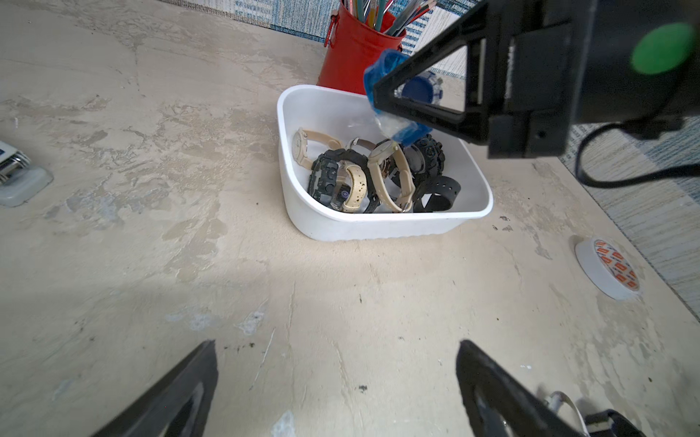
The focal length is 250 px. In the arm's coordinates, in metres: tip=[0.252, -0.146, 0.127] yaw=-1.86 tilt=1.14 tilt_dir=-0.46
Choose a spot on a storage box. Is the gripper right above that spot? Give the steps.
Storage box: pixel (336, 113)
Spot straight below the gripper: (286, 377)
Gap right in the image ≈ 0.020 m
Gap up in the image ≈ 0.248 m
Image right, in the arm's axes = (cos(yaw), sin(yaw)) = (cos(-1.86), sin(-1.86)) = (-0.285, -0.958)
Image up, in the arm's axes = (-sin(yaw), cos(yaw)) = (0.958, -0.285)
Move = gap right × image right + gap up × image up = 0.020 × (-0.285, -0.958) + 0.248 × (0.958, -0.285) = (0.232, -0.090) m
New position = tip + move = (0.252, -0.146) + (0.232, -0.090) = (0.484, -0.236) m
Distance to move = √(0.232² + (-0.090)²) = 0.249 m
Lined up (within 0.02 m)? 0.249 ≥ 0.02, so no
